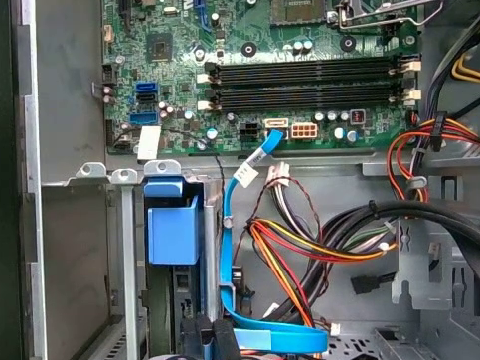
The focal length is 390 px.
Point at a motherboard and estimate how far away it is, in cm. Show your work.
Location: (231, 43)
Opposite edges: (103, 48), (420, 48)
Span in pixels = 420 − 103 = 317 px
Physical span ≈ 24.9 cm
Depth = focal length × physical span ÷ span in pixels = 390 × 24.9 ÷ 317 = 30.6 cm
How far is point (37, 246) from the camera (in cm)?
18.2
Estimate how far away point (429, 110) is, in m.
0.284
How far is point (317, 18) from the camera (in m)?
0.302
